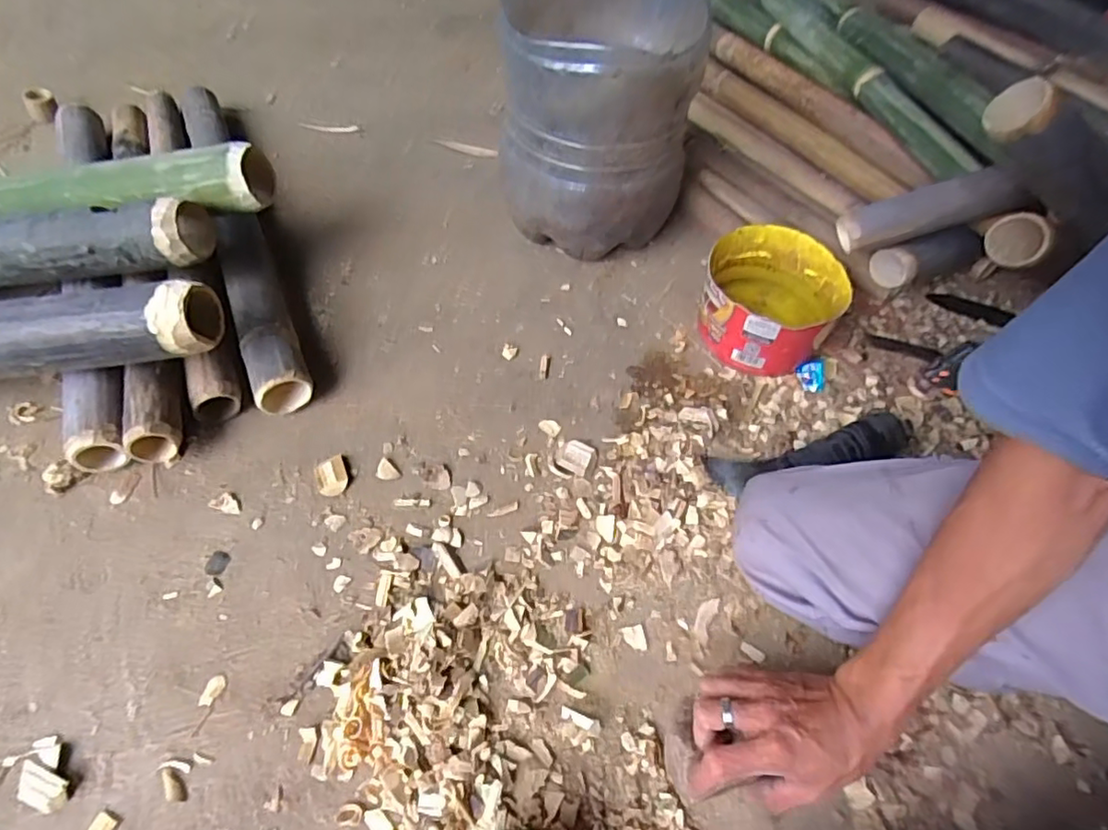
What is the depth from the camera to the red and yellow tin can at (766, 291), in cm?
72.0
